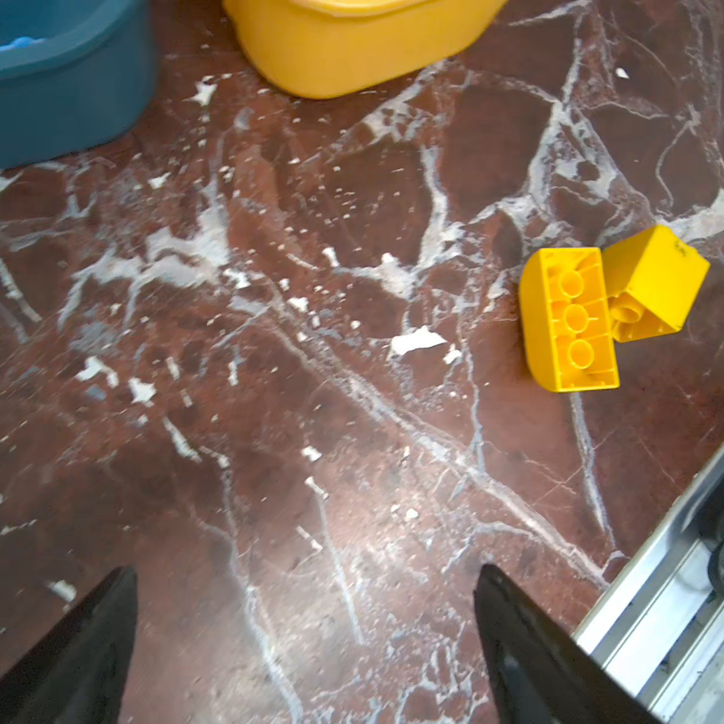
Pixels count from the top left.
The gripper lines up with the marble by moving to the left.
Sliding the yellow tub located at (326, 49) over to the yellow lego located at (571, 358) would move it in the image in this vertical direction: down.
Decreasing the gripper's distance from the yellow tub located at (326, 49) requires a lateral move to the right.
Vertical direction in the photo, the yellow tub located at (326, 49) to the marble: down.
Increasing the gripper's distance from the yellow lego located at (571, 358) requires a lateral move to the left.
